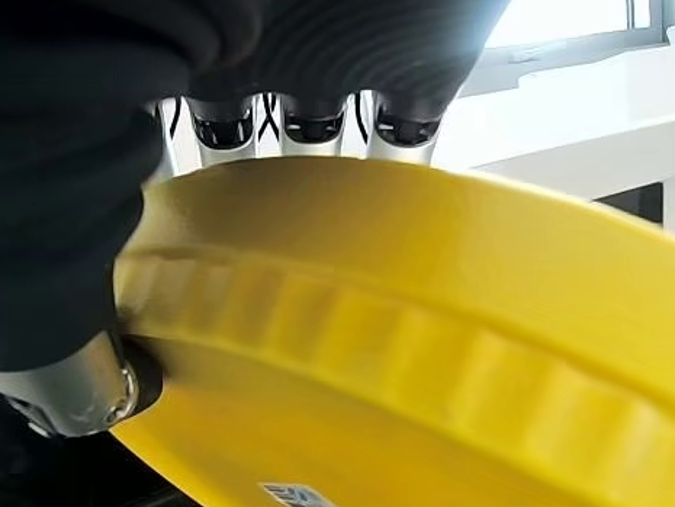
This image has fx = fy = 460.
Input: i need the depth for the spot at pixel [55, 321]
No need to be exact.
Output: Estimated at 3in.
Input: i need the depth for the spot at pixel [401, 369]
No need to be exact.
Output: Estimated at 3in.
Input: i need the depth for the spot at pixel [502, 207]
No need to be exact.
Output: Estimated at 3in.
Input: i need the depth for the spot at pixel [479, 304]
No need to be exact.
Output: Estimated at 3in.
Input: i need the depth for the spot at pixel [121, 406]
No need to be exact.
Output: Estimated at 3in.
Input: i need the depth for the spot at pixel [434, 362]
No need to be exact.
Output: Estimated at 3in.
